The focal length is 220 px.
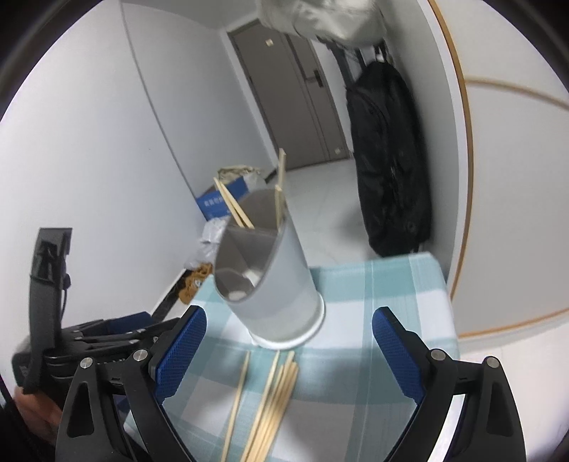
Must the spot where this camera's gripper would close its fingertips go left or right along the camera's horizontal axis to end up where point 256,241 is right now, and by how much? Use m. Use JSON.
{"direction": "left", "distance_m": 0.039}

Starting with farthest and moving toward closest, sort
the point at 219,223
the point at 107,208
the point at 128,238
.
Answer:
1. the point at 219,223
2. the point at 128,238
3. the point at 107,208

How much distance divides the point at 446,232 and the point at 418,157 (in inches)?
5.98

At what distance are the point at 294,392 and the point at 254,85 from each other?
2714 mm

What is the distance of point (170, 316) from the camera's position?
1052mm

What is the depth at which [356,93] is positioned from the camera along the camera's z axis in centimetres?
32.8

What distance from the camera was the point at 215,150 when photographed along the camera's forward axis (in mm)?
1622

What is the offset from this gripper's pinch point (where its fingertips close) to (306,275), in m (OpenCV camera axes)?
(0.015, -0.004, 0.115)

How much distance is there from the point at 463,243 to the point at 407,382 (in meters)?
0.304

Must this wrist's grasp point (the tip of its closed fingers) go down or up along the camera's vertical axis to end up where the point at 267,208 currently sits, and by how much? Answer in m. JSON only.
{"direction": "up", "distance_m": 0.081}

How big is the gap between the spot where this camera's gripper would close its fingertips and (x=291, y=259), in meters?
0.091

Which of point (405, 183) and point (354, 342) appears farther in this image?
point (405, 183)

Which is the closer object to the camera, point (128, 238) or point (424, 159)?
point (424, 159)

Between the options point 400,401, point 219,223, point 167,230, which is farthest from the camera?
point 219,223

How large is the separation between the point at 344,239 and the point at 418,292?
0.879 meters

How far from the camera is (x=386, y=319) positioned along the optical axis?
92 mm

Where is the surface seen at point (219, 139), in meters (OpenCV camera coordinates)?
(-0.620, -0.920, 1.665)

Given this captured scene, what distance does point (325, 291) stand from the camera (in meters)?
0.325

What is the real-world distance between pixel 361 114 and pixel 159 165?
1252 mm

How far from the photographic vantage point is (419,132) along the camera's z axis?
332 millimetres

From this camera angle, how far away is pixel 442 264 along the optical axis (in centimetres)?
34.4

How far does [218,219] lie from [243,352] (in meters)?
1.236

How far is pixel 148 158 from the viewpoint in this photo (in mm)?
1035

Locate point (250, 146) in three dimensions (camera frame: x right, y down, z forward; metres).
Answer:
(-0.432, -1.060, 2.127)

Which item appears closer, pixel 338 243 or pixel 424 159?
pixel 424 159

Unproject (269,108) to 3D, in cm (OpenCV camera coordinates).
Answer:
(-25.2, -157.7, 215.6)

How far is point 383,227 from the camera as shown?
1.465 feet
